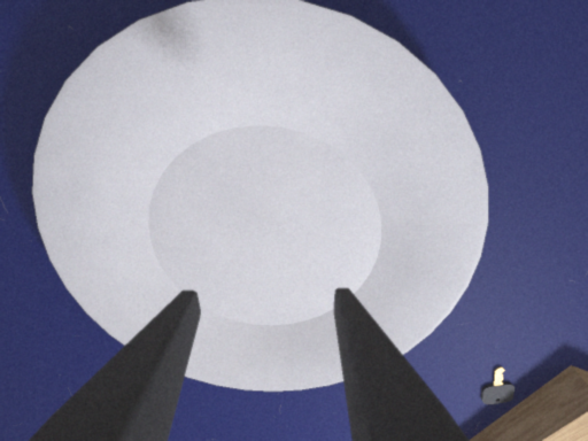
the key at (497,389) to the plate at (260,186) depth separation: 8.7 centimetres.
sensor-to-spot at pixel (255,46) distance: 13.4 centimetres.
distance from camera to the spot at pixel (557,331): 23.5 centimetres.
depth reading for the spot at pixel (91,24): 14.4 centimetres.
camera-to-spot at pixel (370,164) distance: 16.9 centimetres.
the spot at pixel (308,121) vs the spot at pixel (312,414) closest: The spot at pixel (308,121).
the spot at pixel (424,142) distance to camera: 15.4 centimetres.
